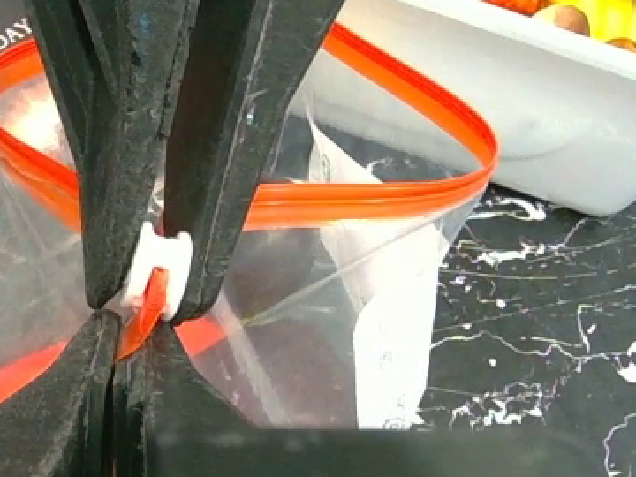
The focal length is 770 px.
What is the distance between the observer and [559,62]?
0.495 meters

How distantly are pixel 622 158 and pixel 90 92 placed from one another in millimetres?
483

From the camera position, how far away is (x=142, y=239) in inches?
5.12

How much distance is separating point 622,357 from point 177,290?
0.470 m

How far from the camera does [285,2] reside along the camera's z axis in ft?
0.394

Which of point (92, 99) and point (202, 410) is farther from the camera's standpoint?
point (92, 99)

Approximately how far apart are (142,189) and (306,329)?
0.332 ft

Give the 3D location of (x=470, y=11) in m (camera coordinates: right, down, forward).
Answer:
(0.084, -0.130, 0.462)

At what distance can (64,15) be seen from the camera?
0.149m

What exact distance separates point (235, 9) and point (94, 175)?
39 mm

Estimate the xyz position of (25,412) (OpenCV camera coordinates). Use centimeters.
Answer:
(-3.5, 2.1, 8.8)

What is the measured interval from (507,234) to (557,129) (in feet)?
0.262

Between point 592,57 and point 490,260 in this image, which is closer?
point 592,57

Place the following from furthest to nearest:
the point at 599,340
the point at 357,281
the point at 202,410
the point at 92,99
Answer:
1. the point at 599,340
2. the point at 357,281
3. the point at 92,99
4. the point at 202,410

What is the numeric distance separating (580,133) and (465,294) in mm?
130

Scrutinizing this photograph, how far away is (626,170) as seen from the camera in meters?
0.572

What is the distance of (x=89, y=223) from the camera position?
0.442 feet

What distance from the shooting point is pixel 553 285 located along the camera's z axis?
56.3 centimetres

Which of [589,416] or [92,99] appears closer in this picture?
[92,99]

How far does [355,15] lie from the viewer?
1.568 feet

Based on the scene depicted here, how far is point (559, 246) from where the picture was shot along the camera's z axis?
1.936 ft

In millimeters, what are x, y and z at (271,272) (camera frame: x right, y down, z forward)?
(-14, 9, 211)

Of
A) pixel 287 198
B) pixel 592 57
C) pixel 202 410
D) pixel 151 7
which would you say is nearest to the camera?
pixel 202 410
